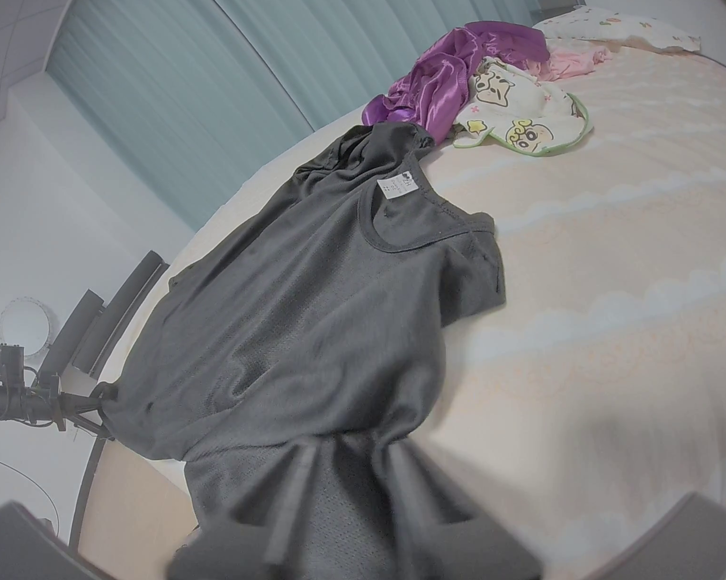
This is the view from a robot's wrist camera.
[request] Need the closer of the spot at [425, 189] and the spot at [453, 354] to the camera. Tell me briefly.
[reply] The spot at [453, 354] is closest.
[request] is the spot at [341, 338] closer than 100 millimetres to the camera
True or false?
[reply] False
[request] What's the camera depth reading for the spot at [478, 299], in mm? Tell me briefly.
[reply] 109 millimetres or so.
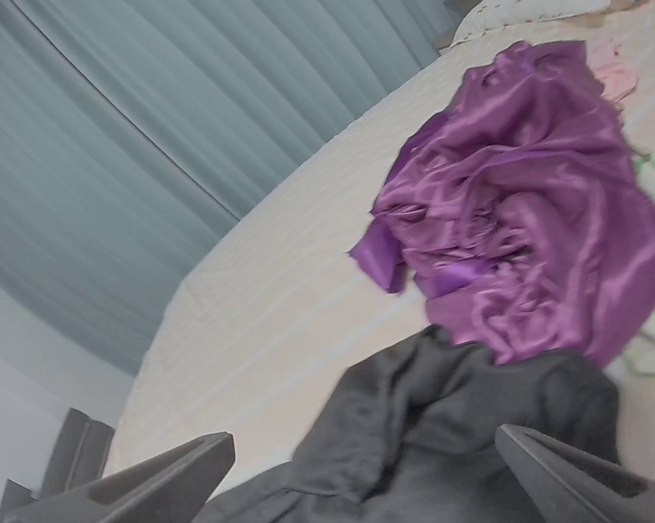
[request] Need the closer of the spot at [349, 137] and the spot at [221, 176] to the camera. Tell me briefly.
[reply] The spot at [349, 137] is closest.
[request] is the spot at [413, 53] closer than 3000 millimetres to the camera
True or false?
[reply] True
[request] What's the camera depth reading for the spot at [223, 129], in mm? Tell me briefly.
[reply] 1282 millimetres or so.
